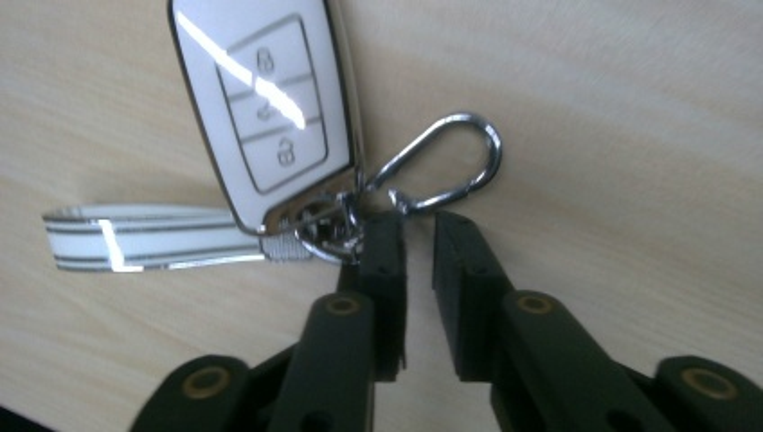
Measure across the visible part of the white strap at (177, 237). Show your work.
Real span ~ 2.0 cm
Edges: (177, 206), (177, 267)
Span in the image = 267 - 206 = 61 px
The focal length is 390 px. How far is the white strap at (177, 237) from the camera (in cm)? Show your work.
Depth = focal length * real span / span in the image = 390 * 2.0 / 61 = 12.8 cm
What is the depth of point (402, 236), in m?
0.09
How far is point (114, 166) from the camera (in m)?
0.14
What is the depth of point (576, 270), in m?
0.12
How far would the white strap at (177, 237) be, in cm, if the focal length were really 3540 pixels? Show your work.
Depth = focal length * real span / span in the image = 3540 * 2.0 / 61 = 116.1 cm
